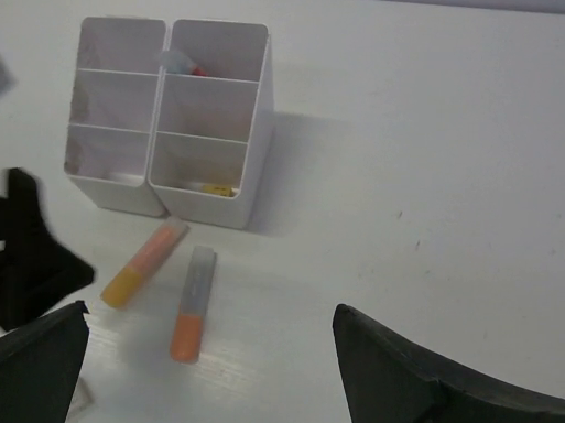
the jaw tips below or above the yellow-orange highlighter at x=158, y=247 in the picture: below
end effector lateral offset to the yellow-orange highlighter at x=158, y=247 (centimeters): left by 6.7
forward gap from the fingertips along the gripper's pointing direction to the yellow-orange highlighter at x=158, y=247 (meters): 0.222
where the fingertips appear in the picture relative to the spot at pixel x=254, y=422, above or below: above
